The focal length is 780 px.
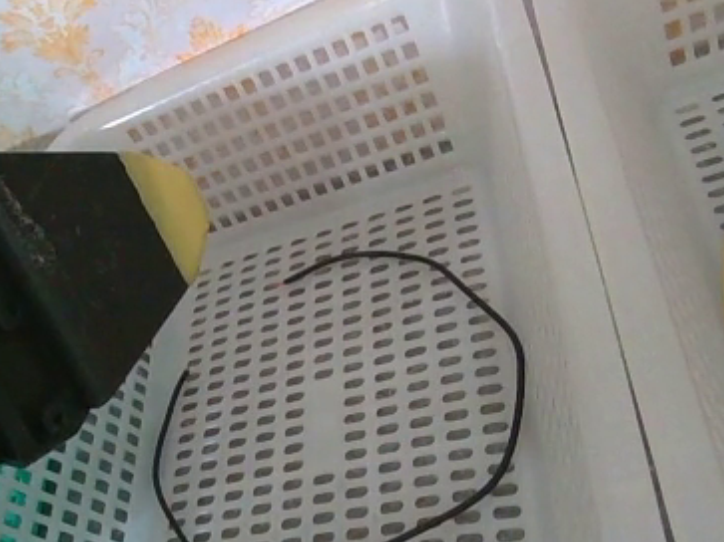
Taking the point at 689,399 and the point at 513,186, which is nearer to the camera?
the point at 689,399

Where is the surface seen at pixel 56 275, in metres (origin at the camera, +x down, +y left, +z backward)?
(0.001, 0.067, -0.165)

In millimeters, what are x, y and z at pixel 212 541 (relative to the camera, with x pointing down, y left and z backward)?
(126, 70, -350)

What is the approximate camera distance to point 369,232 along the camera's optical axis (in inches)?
17.12

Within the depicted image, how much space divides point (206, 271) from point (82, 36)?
0.485 feet

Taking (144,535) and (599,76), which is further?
(144,535)

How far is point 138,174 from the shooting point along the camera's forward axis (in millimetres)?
184

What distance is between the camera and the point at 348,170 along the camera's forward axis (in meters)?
0.44

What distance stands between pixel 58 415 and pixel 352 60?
0.28 meters

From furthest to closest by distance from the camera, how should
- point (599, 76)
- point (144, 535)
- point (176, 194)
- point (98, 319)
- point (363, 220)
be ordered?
point (363, 220)
point (144, 535)
point (599, 76)
point (176, 194)
point (98, 319)

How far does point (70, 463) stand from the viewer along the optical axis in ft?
1.14

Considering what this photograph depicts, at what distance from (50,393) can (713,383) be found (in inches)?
7.73

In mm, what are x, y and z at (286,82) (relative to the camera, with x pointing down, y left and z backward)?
(-97, 40, -412)

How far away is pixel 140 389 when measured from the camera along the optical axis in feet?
1.34

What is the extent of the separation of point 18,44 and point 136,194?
0.28m

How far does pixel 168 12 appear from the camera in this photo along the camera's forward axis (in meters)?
0.40

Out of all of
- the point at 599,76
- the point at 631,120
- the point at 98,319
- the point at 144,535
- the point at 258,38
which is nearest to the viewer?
the point at 98,319

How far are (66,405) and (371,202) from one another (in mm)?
293

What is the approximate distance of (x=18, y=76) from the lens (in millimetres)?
420

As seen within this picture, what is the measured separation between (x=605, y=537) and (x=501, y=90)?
19.3 centimetres

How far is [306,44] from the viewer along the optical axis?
1.307 ft

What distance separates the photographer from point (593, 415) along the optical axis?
0.22 meters

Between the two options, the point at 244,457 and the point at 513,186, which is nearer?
the point at 513,186
